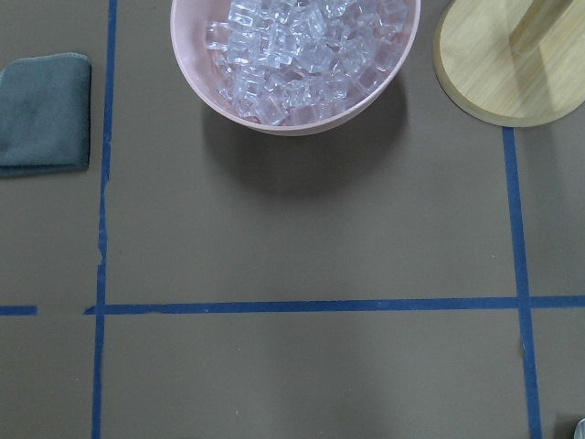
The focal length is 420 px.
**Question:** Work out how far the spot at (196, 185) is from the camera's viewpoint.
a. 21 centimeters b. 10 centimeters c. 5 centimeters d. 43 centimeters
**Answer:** d

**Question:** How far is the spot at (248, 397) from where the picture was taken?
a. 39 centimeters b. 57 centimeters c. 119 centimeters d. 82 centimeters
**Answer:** a

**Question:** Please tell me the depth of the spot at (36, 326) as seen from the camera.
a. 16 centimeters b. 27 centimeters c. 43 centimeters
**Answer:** c

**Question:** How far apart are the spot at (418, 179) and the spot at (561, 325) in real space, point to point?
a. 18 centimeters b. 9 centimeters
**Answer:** a

